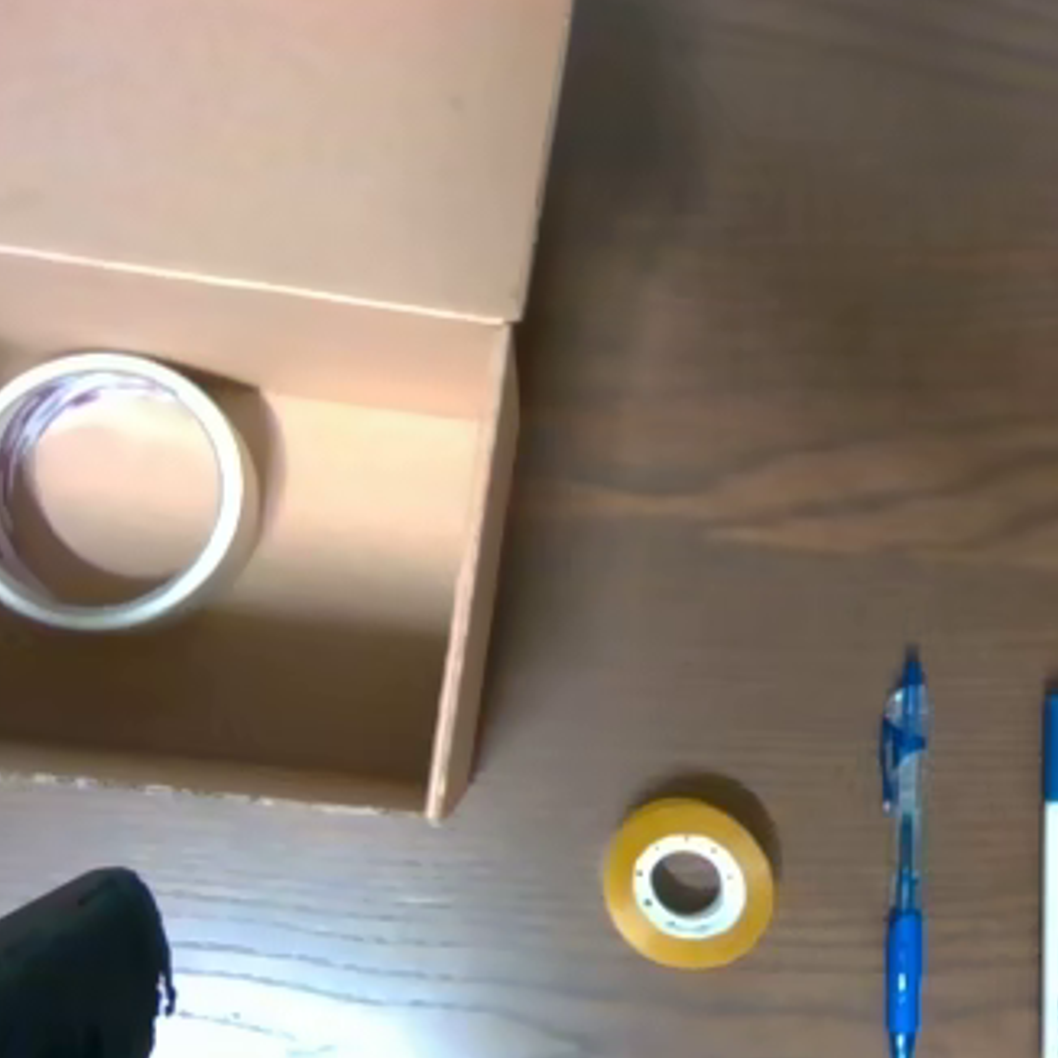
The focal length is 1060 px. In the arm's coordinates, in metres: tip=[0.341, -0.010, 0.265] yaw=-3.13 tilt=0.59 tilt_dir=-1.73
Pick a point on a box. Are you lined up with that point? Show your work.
Box: at (189, 176)
Spot straight below the gripper: (578, 787)
Error right in the picture ≈ -0.112 m
Error up in the picture ≈ 0.168 m
Picture right, in the arm's axes = (cos(yaw), sin(yaw)) = (cos(-3.13), sin(-3.13)) = (-1.000, -0.012)
Picture up, in the arm's axes = (-sin(yaw), cos(yaw)) = (0.012, -1.000)
Move = error right × picture right + error up × picture up = -0.112 × (-1.000, -0.012) + 0.168 × (0.012, -1.000) = (0.114, -0.167) m
New position = tip + move = (0.341, -0.010) + (0.114, -0.167) = (0.455, -0.177) m
Distance to move = √(0.114² + (-0.167)²) = 0.202 m
Lined up (within 0.02 m)? 0.202 ≥ 0.02, so no
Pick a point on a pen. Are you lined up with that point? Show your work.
Pen: at (903, 748)
Spot straight below the gripper: (578, 787)
Error right in the picture ≈ 0.114 m
Error up in the picture ≈ 0.014 m
Picture right, in the arm's axes = (cos(yaw), sin(yaw)) = (cos(-3.13), sin(-3.13)) = (-1.000, -0.012)
Picture up, in the arm's axes = (-sin(yaw), cos(yaw)) = (0.012, -1.000)
Move = error right × picture right + error up × picture up = 0.114 × (-1.000, -0.012) + 0.014 × (0.012, -1.000) = (-0.114, -0.015) m
New position = tip + move = (0.341, -0.010) + (-0.114, -0.015) = (0.227, -0.025) m
Distance to move = √((-0.114)² + (-0.015)²) = 0.115 m
Lined up (within 0.02 m)? 0.115 ≥ 0.02, so no
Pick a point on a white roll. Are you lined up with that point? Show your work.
White roll: at (73, 381)
Spot straight below the gripper: (578, 787)
Error right in the picture ≈ -0.171 m
Error up in the picture ≈ 0.134 m
Picture right, in the arm's axes = (cos(yaw), sin(yaw)) = (cos(-3.13), sin(-3.13)) = (-1.000, -0.012)
Picture up, in the arm's axes = (-sin(yaw), cos(yaw)) = (0.012, -1.000)
Move = error right × picture right + error up × picture up = -0.171 × (-1.000, -0.012) + 0.134 × (0.012, -1.000) = (0.173, -0.132) m
New position = tip + move = (0.341, -0.010) + (0.173, -0.132) = (0.514, -0.142) m
Distance to move = √(0.173² + (-0.132)²) = 0.218 m
Lined up (within 0.02 m)? 0.218 ≥ 0.02, so no
